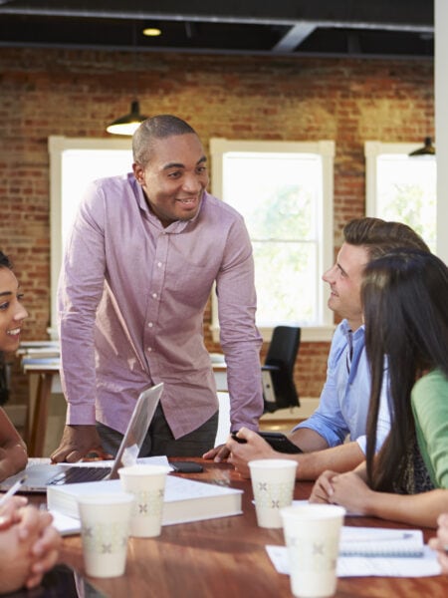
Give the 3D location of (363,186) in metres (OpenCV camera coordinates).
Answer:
(1.38, -1.10, 9.78)

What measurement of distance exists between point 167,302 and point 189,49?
6677mm

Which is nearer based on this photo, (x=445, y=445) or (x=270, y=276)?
(x=445, y=445)

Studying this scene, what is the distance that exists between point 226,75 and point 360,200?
5.88 ft

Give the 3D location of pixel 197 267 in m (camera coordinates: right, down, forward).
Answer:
(-0.08, -0.10, 3.03)

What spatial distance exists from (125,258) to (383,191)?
7192 mm

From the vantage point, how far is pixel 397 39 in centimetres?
967

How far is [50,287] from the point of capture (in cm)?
928

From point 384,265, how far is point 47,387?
15.5 ft

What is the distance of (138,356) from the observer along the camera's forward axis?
9.98 ft

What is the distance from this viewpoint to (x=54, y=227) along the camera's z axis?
30.4ft

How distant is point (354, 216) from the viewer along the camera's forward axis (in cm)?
980

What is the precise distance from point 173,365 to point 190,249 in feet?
1.20

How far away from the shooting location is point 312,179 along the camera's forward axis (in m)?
9.77

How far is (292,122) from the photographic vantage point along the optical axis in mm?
9719

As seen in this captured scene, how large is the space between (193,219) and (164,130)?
1.07 feet

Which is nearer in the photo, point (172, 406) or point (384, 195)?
point (172, 406)

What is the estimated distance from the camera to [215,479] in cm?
220

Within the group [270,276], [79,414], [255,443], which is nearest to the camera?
[255,443]

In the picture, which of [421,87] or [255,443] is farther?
[421,87]

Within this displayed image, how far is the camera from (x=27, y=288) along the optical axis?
927cm

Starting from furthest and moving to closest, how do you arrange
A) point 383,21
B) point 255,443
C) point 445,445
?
point 383,21
point 255,443
point 445,445

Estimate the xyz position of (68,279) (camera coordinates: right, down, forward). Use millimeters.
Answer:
(-458, -57, 2922)
